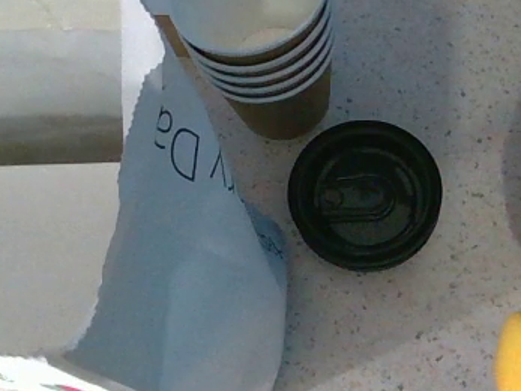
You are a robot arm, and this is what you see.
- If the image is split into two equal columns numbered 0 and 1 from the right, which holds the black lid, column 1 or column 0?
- column 0
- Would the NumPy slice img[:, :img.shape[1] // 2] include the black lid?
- no
